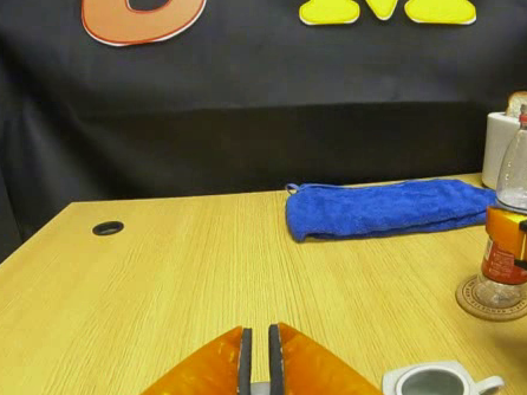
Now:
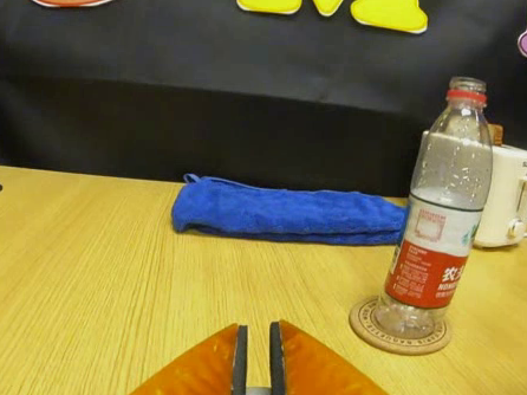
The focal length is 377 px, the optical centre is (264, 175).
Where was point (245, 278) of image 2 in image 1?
[367, 275]
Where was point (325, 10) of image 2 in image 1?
[382, 14]
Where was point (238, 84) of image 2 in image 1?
[318, 97]
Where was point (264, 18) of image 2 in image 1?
[328, 30]
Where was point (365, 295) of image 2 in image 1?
[464, 275]
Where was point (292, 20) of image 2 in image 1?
[354, 28]
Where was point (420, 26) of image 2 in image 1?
[470, 17]
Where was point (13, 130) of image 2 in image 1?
[113, 168]
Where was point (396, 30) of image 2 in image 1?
[449, 23]
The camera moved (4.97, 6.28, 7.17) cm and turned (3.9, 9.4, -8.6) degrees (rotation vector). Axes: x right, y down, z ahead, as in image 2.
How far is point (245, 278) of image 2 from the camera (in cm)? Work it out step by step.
Same point in image 1: (367, 275)
Lens distortion: too large to triangulate
Depth by eye ≈ 35.1 cm
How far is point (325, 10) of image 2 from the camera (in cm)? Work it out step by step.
Same point in image 1: (382, 14)
Lens distortion: too large to triangulate
Depth by eye ≈ 58.6 cm
